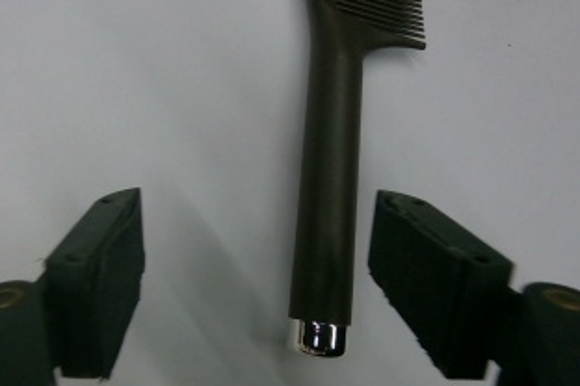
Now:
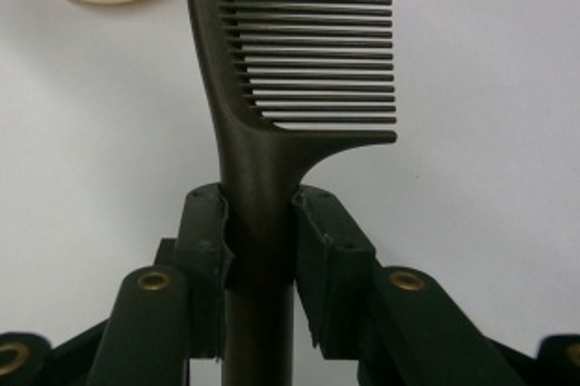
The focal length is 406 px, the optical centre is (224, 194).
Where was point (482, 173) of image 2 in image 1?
[574, 57]
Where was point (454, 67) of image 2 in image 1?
out of view
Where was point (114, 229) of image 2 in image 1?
[186, 23]
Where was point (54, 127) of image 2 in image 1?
out of view
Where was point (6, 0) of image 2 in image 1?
out of view
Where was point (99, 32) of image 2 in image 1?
out of view
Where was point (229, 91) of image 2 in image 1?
moved
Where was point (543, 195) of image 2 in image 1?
out of view
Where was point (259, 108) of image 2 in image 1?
moved
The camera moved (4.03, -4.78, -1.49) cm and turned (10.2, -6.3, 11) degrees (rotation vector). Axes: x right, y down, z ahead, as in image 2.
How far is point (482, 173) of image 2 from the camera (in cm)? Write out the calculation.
Same point in image 1: (574, 57)
Lens distortion: small
Corrected for the turn = (574, 57) rotated by (-10.2, 6.3, -11) degrees = (606, 54)
Shift in x = 606 - 482 = 124 px
Pixels from centre = 606 - 224 = 382 px
Depth = (focal length * move right - pixels from centre * move ahead) / shift = (406 * 4.03 - 382 * (-1.49)) / 124 = (1636.18 - (-569.18)) / 124 = 2205.36 / 124 = 17.8 cm
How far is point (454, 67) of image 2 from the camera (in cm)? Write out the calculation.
Same point in image 1: out of view, so can't triangulate
Depth ≈ 19.6 cm
